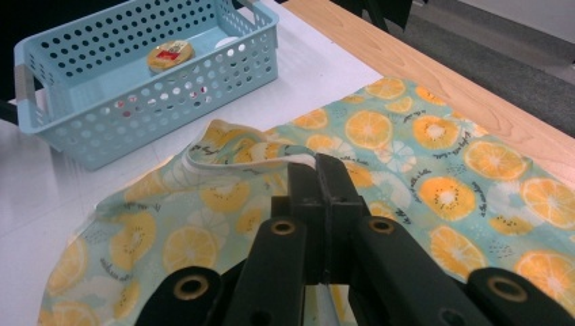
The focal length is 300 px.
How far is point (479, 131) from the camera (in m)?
0.307
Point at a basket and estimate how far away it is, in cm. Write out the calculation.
Pixel: (114, 105)
Endpoints: (19, 118), (275, 25)
Size in the image = sqrt((275 - 19)^2 + (118 - 25)^2) = 272 px
Physical size ≈ 28.2 cm
Depth = focal length * physical size / size in the image = 300 * 28.2 / 272 = 31.1 cm
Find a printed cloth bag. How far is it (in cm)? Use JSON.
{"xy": [484, 208], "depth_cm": 26.2}
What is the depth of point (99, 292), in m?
0.228
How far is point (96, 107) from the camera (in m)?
0.293
